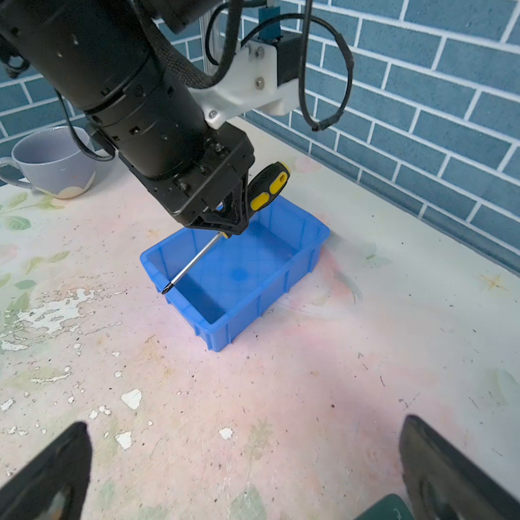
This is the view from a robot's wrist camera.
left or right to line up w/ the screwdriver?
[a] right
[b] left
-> [a] right
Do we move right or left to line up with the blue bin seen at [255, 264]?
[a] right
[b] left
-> [a] right
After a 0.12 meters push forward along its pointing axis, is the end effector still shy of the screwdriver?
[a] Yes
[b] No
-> [a] Yes
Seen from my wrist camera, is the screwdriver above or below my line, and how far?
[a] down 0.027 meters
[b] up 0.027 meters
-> [b] up 0.027 meters
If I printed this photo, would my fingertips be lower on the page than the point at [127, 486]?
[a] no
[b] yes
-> [a] no
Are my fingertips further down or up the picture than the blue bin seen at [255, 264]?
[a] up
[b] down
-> [b] down
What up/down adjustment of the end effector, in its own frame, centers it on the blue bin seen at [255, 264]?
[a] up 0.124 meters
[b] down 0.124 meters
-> [b] down 0.124 meters
